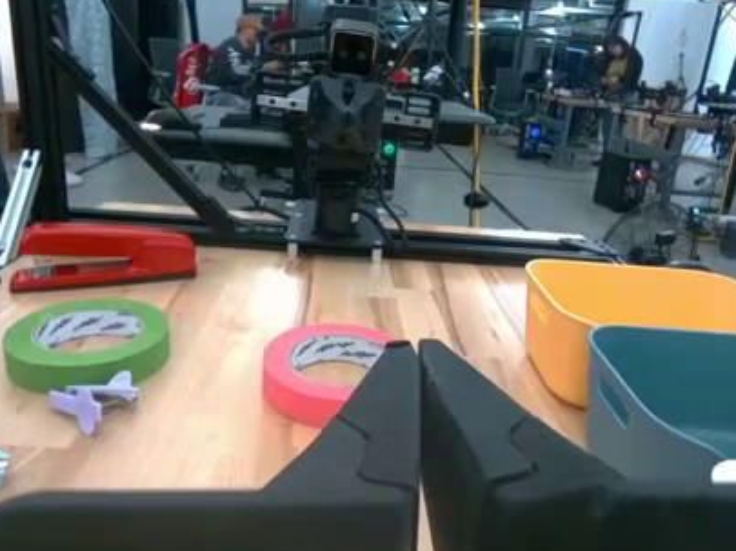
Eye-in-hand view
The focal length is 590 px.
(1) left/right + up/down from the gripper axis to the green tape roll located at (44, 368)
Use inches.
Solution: You'd move 9.2in left and 6.2in down.
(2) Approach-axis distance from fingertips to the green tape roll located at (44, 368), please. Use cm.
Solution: Approximately 26.6cm.
